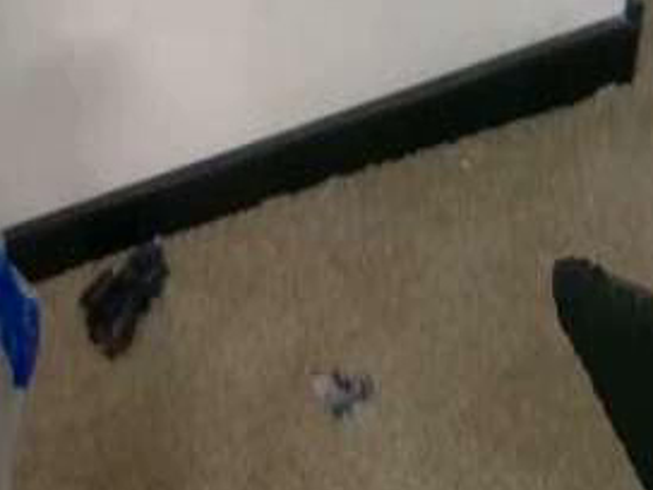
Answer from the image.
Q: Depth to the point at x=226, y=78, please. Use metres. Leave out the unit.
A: 0.598
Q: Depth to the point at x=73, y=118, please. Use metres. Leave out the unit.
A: 0.582
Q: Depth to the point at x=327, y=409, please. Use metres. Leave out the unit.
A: 0.582
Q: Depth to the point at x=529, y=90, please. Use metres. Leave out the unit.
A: 0.671
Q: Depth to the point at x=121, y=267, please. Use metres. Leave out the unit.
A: 0.657
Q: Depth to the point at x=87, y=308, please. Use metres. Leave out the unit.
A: 0.645
